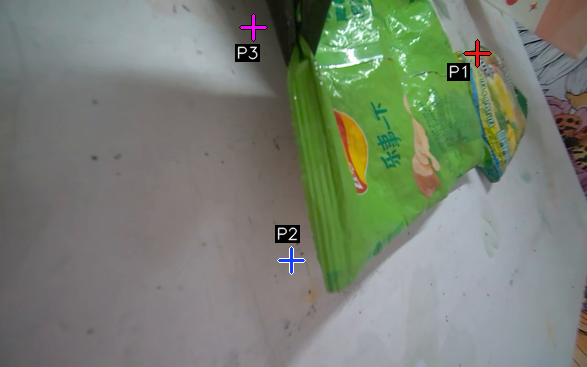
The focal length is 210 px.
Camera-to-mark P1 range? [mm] 222 mm
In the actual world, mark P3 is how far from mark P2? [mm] 118 mm
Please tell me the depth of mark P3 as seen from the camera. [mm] 116 mm
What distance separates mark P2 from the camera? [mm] 95 mm
